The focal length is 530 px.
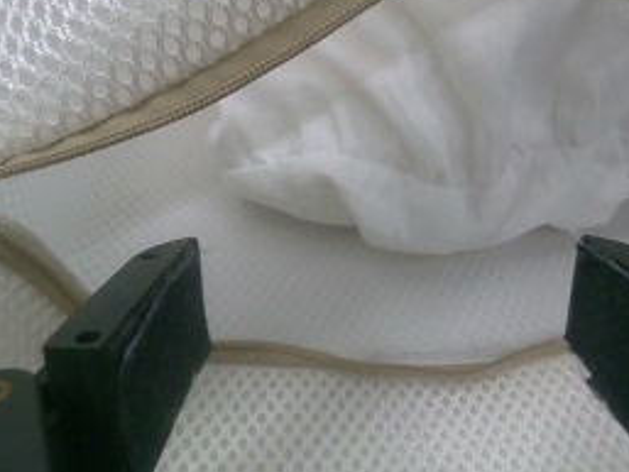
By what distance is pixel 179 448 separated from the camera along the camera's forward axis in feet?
0.454

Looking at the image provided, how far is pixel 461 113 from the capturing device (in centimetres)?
15.8

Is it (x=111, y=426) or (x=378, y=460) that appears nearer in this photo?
(x=111, y=426)

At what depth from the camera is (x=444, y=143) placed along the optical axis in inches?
6.19

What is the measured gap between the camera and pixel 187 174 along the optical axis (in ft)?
0.689

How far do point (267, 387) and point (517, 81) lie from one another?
11.8cm

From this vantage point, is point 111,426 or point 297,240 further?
point 297,240

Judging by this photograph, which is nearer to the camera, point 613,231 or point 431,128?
point 431,128

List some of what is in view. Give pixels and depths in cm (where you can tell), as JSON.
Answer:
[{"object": "crumpled white cloth", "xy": [466, 138], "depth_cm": 15.9}, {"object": "bag", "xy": [59, 42]}]

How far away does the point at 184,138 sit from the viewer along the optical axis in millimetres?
224

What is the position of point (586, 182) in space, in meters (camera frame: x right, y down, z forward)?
(0.089, -0.018, 0.170)

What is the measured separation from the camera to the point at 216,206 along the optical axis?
0.199 metres

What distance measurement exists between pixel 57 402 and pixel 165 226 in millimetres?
132

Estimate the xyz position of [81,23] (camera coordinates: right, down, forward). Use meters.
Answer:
(-0.053, -0.048, 0.122)

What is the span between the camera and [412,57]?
0.525 ft

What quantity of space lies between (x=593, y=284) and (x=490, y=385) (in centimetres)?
7.3

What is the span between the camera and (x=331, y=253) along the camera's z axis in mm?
185
